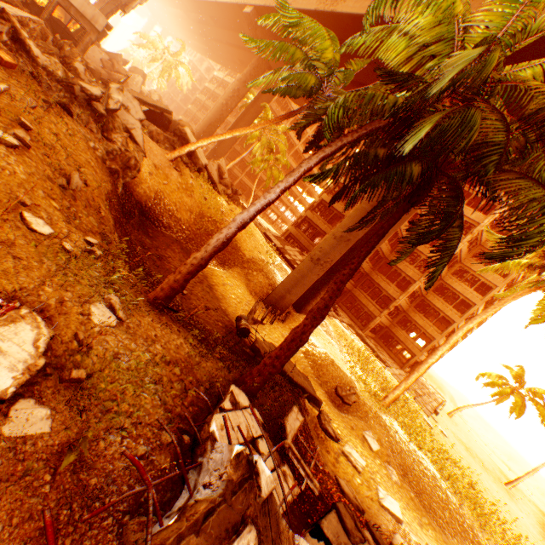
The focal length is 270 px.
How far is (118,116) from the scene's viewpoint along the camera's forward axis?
1263 cm

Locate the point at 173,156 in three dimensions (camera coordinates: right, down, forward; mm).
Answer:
(-5888, -6898, 16172)

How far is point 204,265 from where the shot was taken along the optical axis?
6.68 metres

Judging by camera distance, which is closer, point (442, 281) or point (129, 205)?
point (129, 205)

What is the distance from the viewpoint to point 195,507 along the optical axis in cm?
224

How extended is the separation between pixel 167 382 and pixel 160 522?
1.98m

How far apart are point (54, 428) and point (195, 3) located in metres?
52.9

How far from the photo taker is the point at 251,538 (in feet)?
8.11

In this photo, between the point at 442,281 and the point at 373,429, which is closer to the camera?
the point at 373,429

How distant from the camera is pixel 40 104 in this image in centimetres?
793

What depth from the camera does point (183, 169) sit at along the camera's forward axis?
56.9 ft

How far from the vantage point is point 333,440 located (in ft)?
35.2

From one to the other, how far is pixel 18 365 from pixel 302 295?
18.3 m

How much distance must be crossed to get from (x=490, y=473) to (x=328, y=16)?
1697 inches

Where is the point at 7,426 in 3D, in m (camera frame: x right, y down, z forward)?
(-2.51, 1.45, 2.57)

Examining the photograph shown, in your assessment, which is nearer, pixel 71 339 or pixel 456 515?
pixel 71 339

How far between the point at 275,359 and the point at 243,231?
54.7 feet

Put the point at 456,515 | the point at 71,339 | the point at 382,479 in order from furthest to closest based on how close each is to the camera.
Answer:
the point at 456,515 → the point at 382,479 → the point at 71,339

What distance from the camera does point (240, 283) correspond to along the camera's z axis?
18391mm

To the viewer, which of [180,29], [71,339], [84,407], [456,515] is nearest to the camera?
[84,407]

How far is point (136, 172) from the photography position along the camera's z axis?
12.4m

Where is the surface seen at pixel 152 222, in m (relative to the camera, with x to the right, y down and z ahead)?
(-5.82, -2.41, 13.16)

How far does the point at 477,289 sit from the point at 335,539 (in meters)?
42.4
